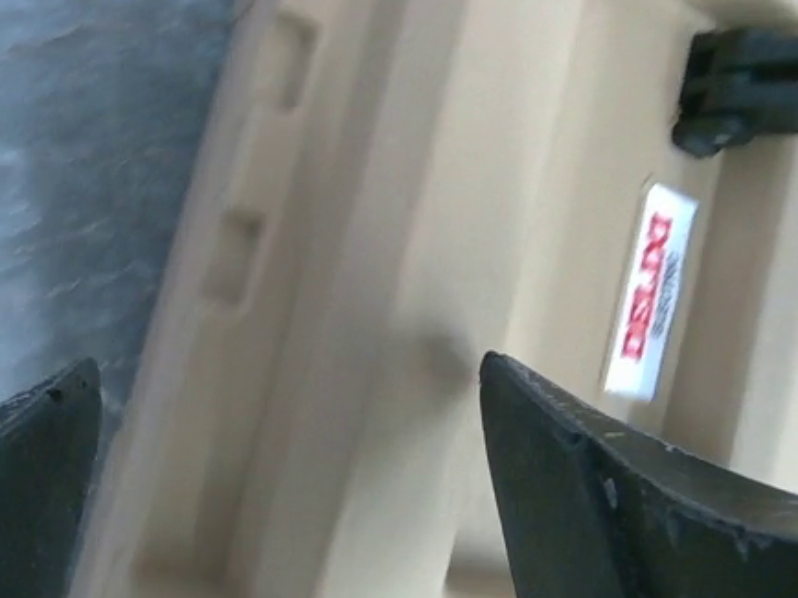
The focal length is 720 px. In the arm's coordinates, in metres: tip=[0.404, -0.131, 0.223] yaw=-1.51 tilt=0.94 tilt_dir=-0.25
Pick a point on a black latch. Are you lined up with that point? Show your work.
Black latch: pixel (752, 81)
Spot straight below the gripper: (284, 379)
Error right in the image ≈ 0.130 m
Error up in the image ≈ 0.074 m
Image right, in the arm's axes = (cos(yaw), sin(yaw)) = (cos(-1.51), sin(-1.51)) = (0.061, -0.998)
Image up, in the arm's axes = (-sin(yaw), cos(yaw)) = (0.998, 0.061)
Move = error right × image right + error up × image up = 0.130 × (0.061, -0.998) + 0.074 × (0.998, 0.061) = (0.082, -0.125) m
Target = tip + move = (0.404, -0.131) + (0.082, -0.125) = (0.486, -0.256) m
Distance to move = √(0.082² + (-0.125)²) = 0.149 m
Lined up (within 0.02 m)? 0.149 ≥ 0.02, so no
